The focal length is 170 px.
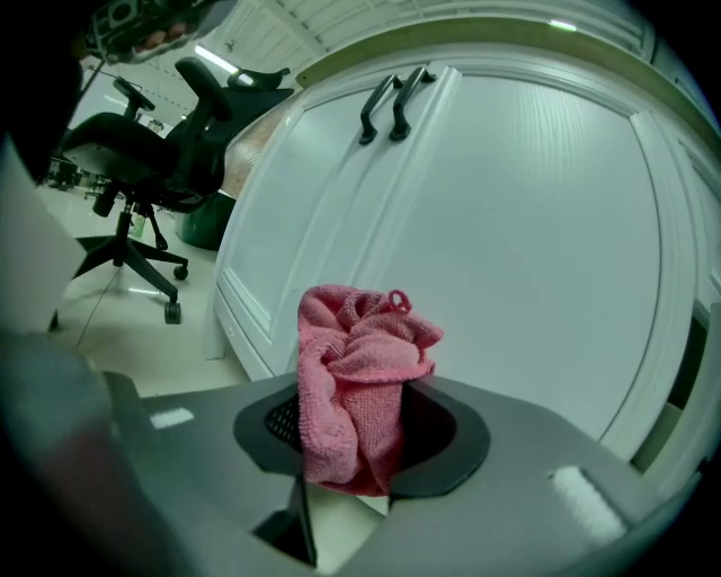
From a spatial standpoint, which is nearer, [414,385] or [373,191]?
[414,385]

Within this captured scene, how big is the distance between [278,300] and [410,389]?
151 mm

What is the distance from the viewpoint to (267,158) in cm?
25.8

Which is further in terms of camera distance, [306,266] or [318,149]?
[318,149]

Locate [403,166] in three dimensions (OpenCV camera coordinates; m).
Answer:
(0.032, -0.091, 0.114)

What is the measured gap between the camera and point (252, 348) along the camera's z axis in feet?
0.59

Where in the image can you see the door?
(530,225)

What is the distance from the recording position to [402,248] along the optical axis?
0.356 ft

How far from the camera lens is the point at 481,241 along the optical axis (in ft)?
0.28

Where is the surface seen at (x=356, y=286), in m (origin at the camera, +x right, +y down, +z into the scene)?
(-0.004, 0.002, 0.120)

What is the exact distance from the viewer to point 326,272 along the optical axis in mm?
137

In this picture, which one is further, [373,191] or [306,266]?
[306,266]

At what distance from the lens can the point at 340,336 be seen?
0.10 m

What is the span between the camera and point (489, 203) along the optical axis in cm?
8.4

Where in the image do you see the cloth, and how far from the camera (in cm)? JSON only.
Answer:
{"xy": [355, 384], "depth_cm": 7.8}

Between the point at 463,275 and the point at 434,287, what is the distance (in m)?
0.02

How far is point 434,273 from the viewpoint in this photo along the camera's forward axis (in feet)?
0.32

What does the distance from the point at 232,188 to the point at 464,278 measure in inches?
122.47

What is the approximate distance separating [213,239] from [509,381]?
197.1cm
